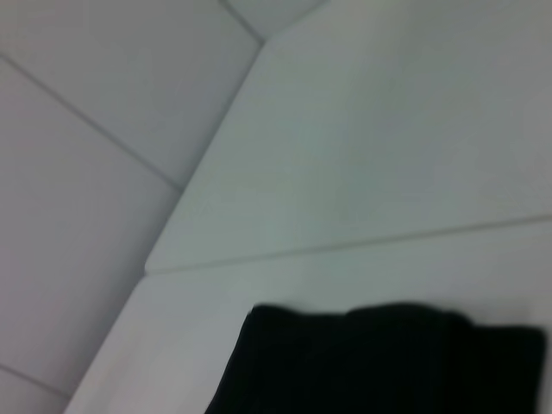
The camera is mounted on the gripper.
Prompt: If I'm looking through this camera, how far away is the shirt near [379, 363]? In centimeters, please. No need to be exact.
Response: 39

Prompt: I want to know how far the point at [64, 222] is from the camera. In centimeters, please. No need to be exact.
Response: 83

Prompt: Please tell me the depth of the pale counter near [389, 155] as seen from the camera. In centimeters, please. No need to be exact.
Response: 55

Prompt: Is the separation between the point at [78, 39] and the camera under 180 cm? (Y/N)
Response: Y

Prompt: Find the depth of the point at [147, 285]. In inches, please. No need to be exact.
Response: 32

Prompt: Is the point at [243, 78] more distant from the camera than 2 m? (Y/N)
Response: N

